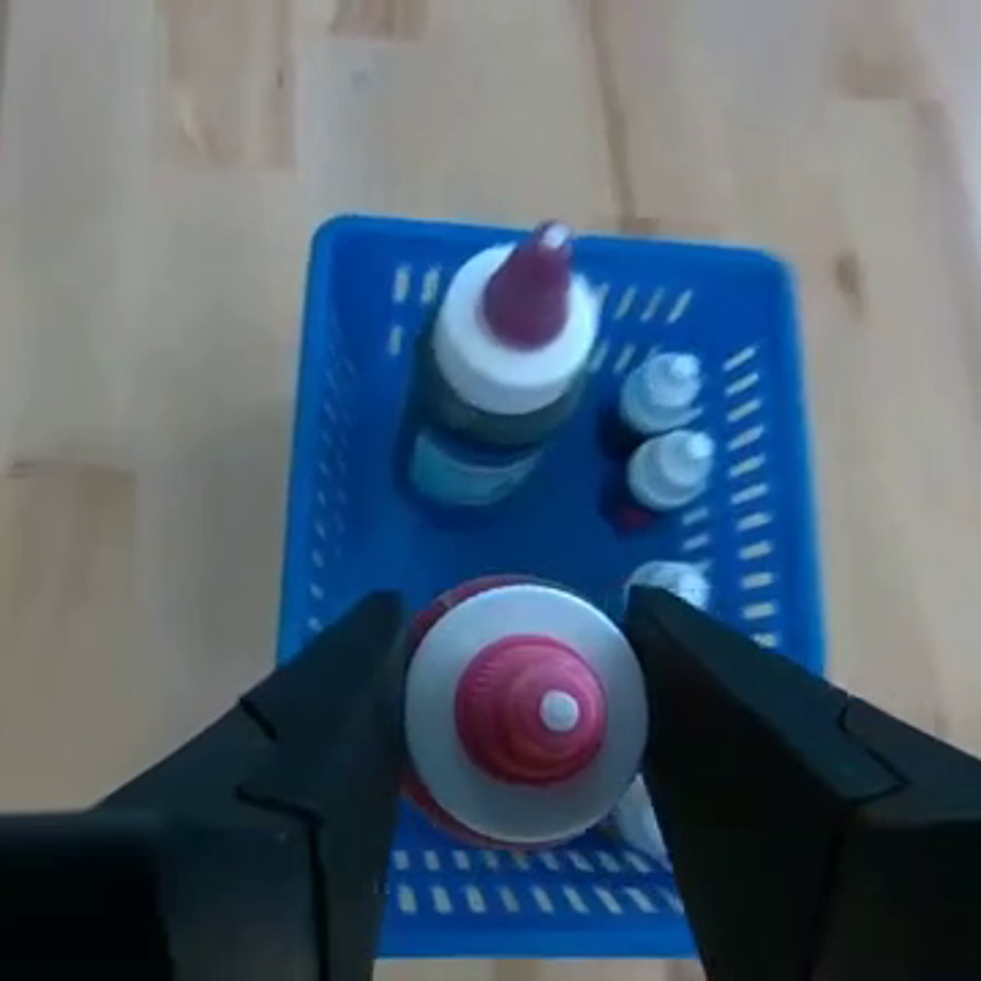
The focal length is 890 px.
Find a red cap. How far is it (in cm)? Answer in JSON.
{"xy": [516, 715], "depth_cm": 8.9}
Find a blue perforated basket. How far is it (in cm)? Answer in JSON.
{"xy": [361, 467], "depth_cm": 23.9}
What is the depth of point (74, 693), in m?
0.223
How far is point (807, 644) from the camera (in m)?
0.188
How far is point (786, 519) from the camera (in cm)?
19.7
